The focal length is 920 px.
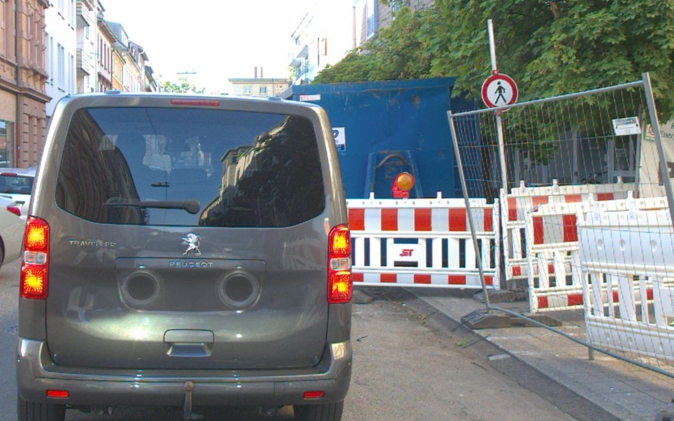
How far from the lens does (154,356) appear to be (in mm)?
4660

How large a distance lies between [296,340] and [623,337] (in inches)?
127

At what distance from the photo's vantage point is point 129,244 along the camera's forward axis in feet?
15.3

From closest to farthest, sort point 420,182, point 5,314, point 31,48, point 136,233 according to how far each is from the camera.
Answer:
point 136,233 → point 5,314 → point 420,182 → point 31,48

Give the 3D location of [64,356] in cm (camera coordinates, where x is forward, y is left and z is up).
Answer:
(465, 139, -71)

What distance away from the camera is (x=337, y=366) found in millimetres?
4857

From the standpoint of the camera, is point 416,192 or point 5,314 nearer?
point 5,314

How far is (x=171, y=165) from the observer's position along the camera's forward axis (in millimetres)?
4769

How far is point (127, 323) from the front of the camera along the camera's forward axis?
4.67 m

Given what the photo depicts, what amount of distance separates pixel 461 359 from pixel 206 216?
3.62 m

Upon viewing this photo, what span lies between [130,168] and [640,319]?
4037 mm

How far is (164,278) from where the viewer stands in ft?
15.4

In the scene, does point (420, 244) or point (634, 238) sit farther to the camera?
point (420, 244)

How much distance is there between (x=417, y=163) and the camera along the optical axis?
489 inches

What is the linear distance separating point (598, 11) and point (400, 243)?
4.02 metres

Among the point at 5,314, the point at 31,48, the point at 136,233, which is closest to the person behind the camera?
the point at 136,233

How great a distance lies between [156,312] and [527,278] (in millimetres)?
5891

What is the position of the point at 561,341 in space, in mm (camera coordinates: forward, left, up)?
(8003, -1877, -1044)

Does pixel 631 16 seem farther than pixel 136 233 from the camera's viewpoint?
Yes

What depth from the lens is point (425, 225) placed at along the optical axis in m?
10.8

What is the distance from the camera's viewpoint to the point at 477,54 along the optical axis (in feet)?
42.4

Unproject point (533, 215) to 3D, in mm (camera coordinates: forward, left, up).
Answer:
(9016, -1877, -43)

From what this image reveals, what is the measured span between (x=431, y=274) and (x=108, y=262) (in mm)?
6619
